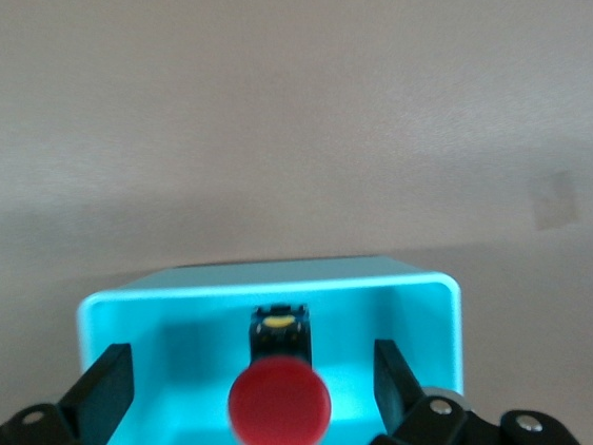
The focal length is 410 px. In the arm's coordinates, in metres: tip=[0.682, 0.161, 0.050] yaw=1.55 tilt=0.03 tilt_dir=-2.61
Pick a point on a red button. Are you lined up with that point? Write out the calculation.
Red button: pixel (280, 405)
Spot straight below the gripper: (255, 350)
Offset right in the picture ≈ 0.011 m
Offset up in the picture ≈ -0.009 m
Picture right, in the arm's axes = (cos(yaw), sin(yaw)) = (cos(1.55), sin(1.55)) = (0.021, 1.000)
Picture up, in the arm's axes = (-sin(yaw), cos(yaw)) = (-1.000, 0.021)
Move = offset right * picture right + offset up * picture up = 0.011 * (0.021, 1.000) + (-0.009) * (-1.000, 0.021) = (0.009, 0.011) m
Target = tip + move = (0.682, 0.161) + (0.009, 0.011) = (0.691, 0.172) m
Distance to move = sqrt(0.009^2 + 0.011^2) = 0.014 m
Lined up (within 0.02 m)? 0.014 < 0.02, so yes
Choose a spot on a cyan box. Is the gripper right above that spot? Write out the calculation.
Cyan box: pixel (426, 308)
Spot straight below the gripper: (255, 350)
Offset right in the picture ≈ 0.073 m
Offset up in the picture ≈ 0.012 m
Picture right, in the arm's axes = (cos(yaw), sin(yaw)) = (cos(1.55), sin(1.55)) = (0.021, 1.000)
Picture up, in the arm's axes = (-sin(yaw), cos(yaw)) = (-1.000, 0.021)
Move = offset right * picture right + offset up * picture up = 0.073 * (0.021, 1.000) + 0.012 * (-1.000, 0.021) = (-0.010, 0.073) m
Target = tip + move = (0.682, 0.161) + (-0.010, 0.073) = (0.672, 0.234) m
Distance to move = sqrt((-0.010)^2 + 0.073^2) = 0.074 m
Lined up (within 0.02 m)? 0.074 >= 0.02, so no
